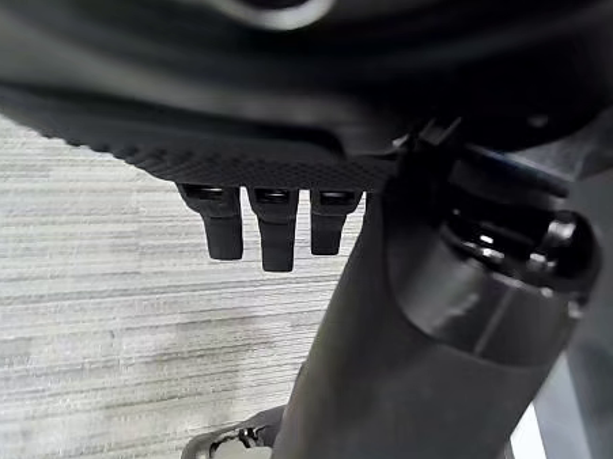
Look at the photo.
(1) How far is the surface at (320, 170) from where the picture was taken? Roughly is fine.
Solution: about 3 in
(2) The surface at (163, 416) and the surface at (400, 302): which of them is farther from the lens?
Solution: the surface at (163, 416)
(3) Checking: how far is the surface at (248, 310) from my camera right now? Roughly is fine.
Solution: about 23 in
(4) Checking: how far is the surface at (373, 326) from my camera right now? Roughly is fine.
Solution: about 3 in
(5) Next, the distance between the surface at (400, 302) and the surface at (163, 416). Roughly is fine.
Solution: about 22 in
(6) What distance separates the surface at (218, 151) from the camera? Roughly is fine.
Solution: about 3 in
